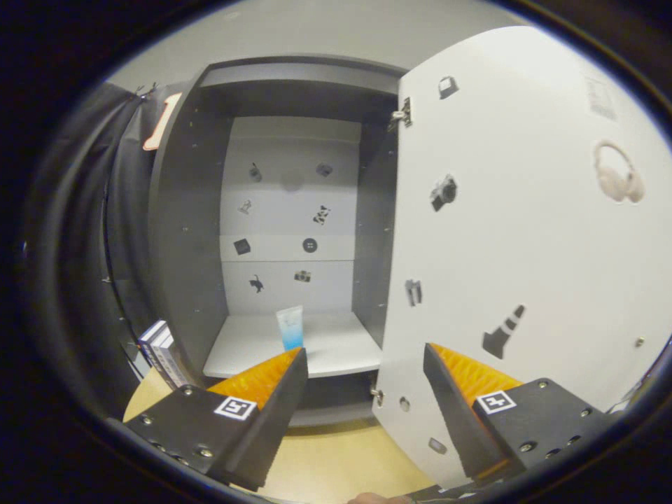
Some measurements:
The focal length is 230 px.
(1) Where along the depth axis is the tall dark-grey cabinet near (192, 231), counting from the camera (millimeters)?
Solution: 365 millimetres
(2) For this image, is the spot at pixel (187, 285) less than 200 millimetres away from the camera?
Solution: No
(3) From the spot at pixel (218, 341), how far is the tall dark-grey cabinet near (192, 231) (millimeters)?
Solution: 259 millimetres
